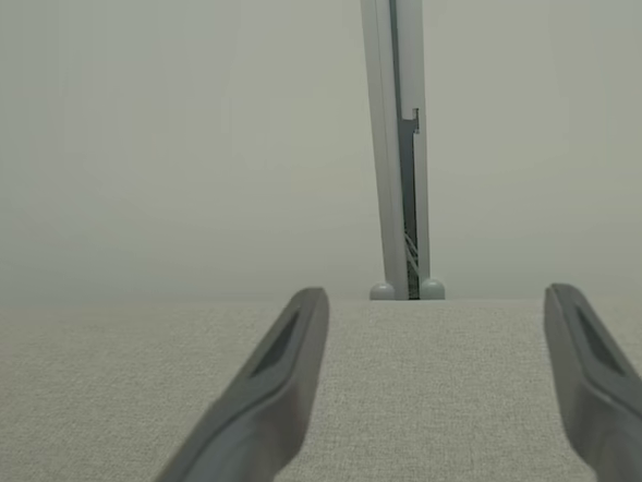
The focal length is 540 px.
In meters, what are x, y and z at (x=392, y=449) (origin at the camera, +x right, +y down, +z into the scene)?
(0.043, 0.129, 0.326)

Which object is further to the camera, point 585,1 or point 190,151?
point 190,151

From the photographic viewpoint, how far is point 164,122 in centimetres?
79.0

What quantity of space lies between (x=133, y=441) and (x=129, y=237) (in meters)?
0.541

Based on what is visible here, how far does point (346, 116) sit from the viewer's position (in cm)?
74.2

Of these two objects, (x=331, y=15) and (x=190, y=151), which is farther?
(x=190, y=151)

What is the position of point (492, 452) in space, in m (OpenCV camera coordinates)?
(0.103, 0.129, 0.312)

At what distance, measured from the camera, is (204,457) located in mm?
72

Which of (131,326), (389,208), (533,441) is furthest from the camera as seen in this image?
(389,208)

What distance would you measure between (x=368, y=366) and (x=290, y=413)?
342 millimetres

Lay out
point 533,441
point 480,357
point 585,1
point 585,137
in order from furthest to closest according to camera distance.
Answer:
point 585,137 → point 585,1 → point 480,357 → point 533,441

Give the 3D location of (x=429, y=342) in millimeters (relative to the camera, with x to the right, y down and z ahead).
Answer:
(89, 85, 438)

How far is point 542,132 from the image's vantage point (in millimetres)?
696

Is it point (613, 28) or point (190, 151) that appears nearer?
point (613, 28)

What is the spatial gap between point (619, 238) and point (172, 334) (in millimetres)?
612

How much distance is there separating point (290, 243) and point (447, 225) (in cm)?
23.6

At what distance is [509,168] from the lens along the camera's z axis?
72.6 centimetres

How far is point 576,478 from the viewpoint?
0.285 m

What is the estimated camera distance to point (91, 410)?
410 mm

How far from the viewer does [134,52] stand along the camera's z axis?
759 mm

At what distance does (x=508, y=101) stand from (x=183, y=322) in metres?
0.483

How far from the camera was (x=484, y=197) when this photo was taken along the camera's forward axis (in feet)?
2.461

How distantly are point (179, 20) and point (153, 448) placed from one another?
0.558 metres
